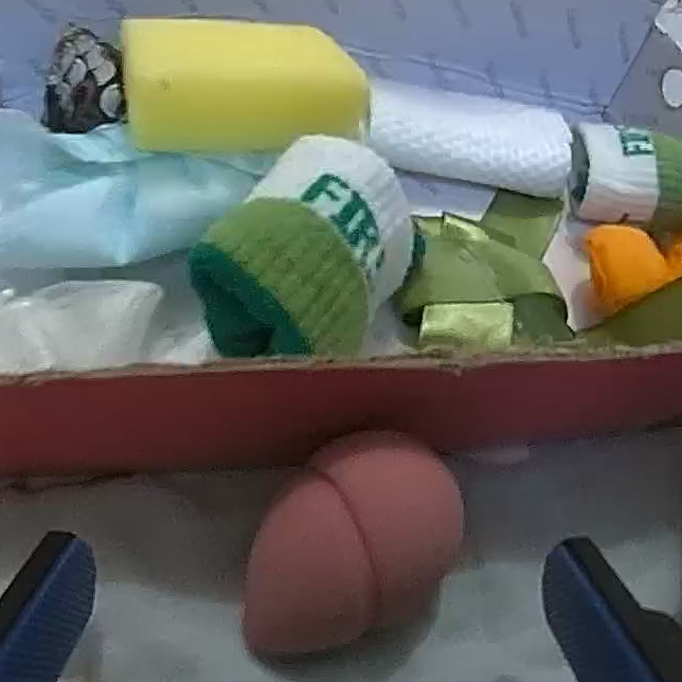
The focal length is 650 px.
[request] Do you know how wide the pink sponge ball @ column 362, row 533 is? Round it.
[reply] Maybe 2in.
